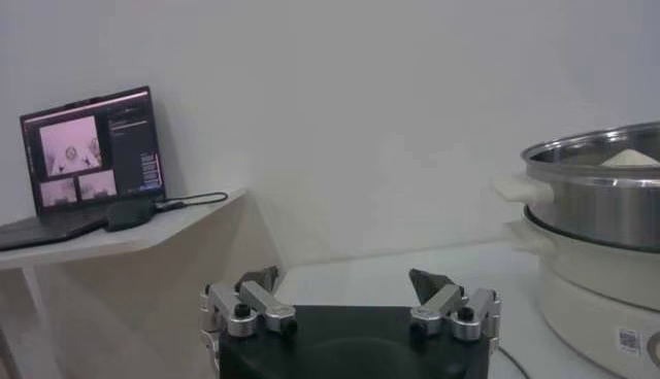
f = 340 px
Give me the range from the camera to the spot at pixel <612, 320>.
It's about 12.9 inches away.
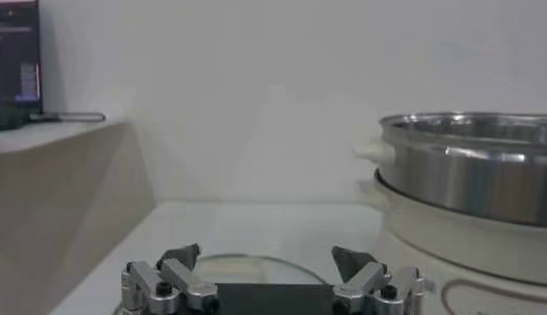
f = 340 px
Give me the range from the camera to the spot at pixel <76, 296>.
It's about 17.5 inches away.
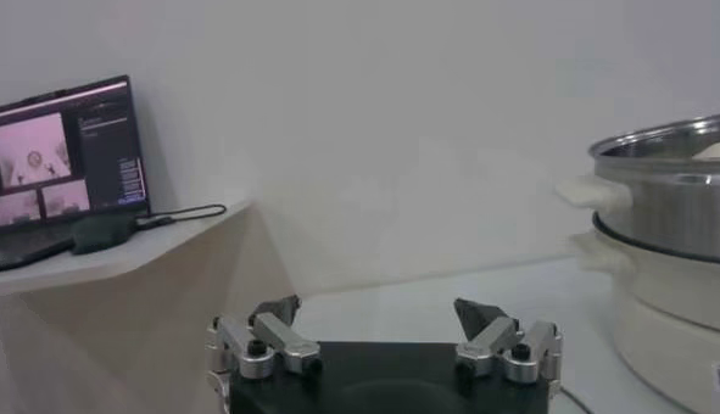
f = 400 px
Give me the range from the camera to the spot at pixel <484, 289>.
It's about 24.7 inches away.
